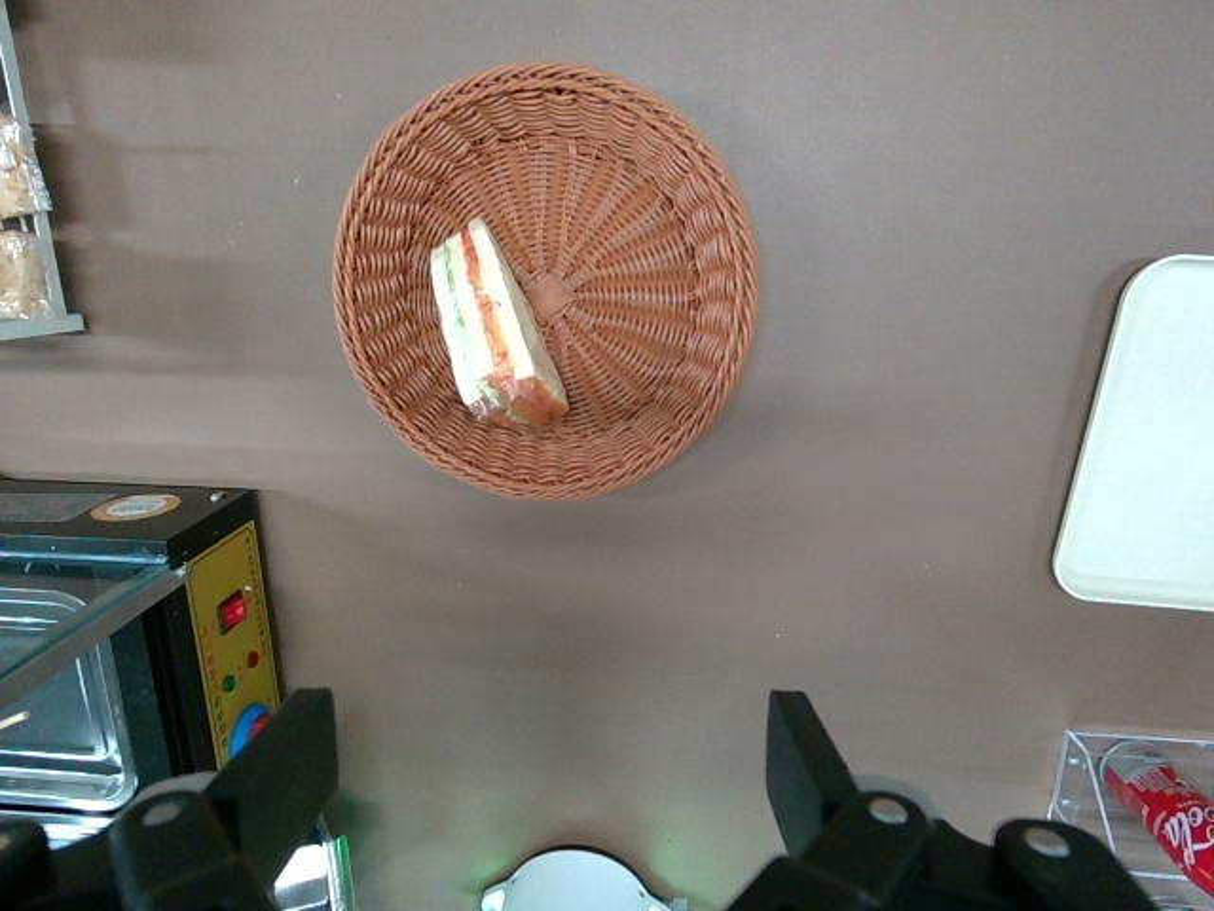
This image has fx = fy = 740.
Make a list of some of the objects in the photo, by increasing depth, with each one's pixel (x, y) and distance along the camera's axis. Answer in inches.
1. wrapped sandwich: [503, 369], 17.8 in
2. black toaster oven: [137, 651], 20.6 in
3. round wicker basket: [630, 241], 21.0 in
4. white rectangular tray: [1139, 520], 22.2 in
5. metal baking tray: [65, 743], 23.4 in
6. clear plastic container: [1082, 799], 25.1 in

